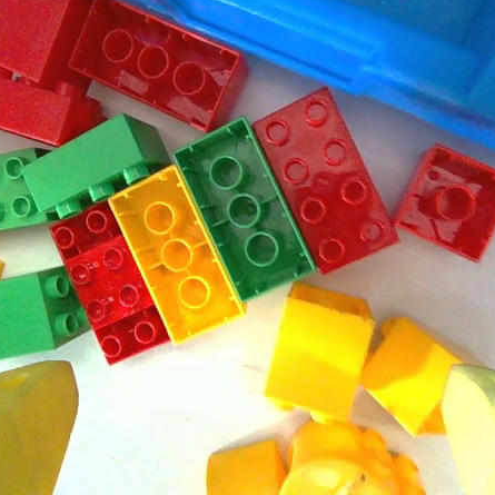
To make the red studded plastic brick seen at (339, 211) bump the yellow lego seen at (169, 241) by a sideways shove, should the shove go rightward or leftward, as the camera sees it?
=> leftward
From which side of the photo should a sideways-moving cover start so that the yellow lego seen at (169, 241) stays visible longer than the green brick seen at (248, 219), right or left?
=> right
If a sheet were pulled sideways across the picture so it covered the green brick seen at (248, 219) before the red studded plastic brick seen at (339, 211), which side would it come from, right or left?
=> left
